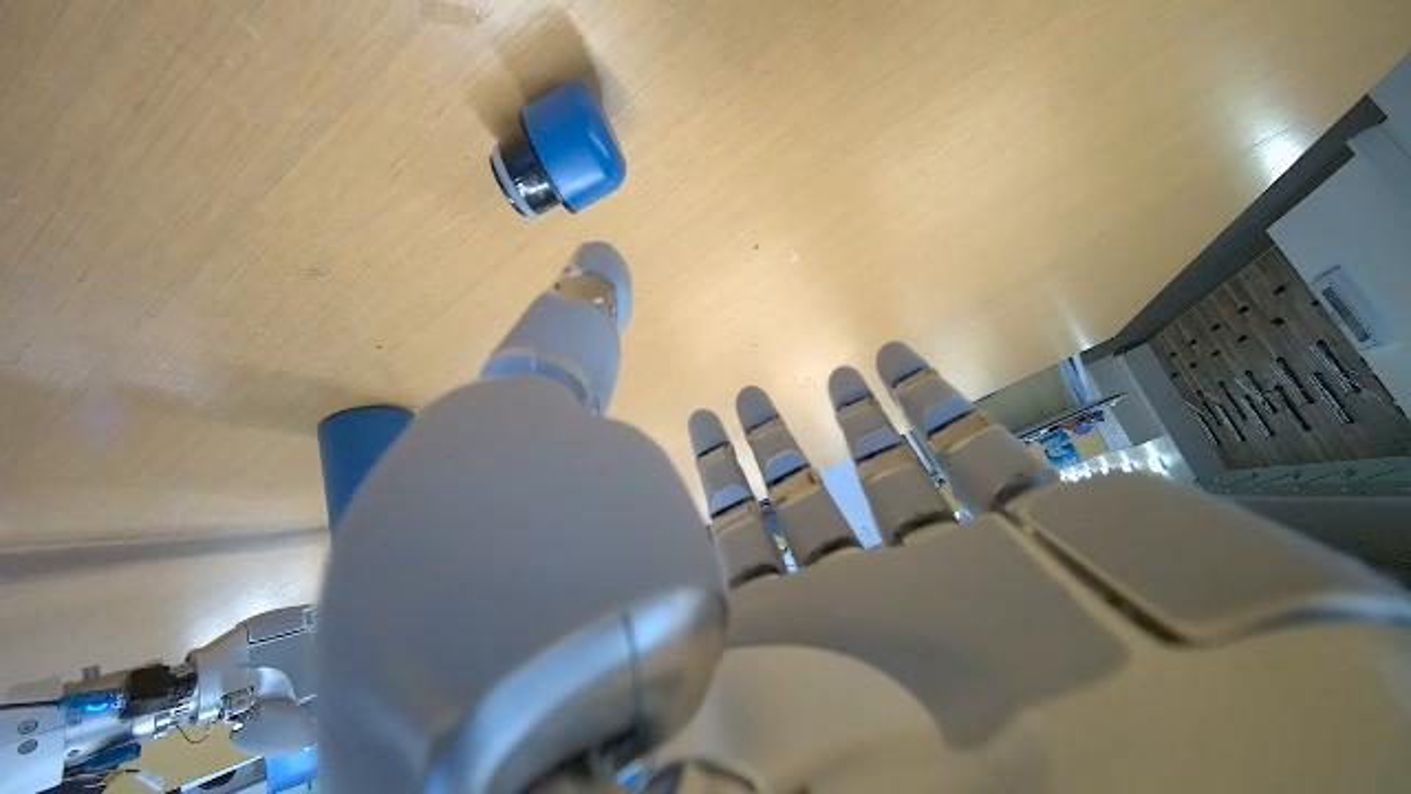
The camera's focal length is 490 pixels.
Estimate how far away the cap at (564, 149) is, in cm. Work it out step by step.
True span ≈ 5.5 cm
Edges: (497, 184), (609, 127)
Span in pixels = √((609 - 497)² + (184 - 127)²) = 126 px
Depth = focal length × true span / span in pixels = 490 × 5.5 / 126 = 21.4 cm
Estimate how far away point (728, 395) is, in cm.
65.9
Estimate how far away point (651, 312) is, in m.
0.404
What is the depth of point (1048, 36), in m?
0.290
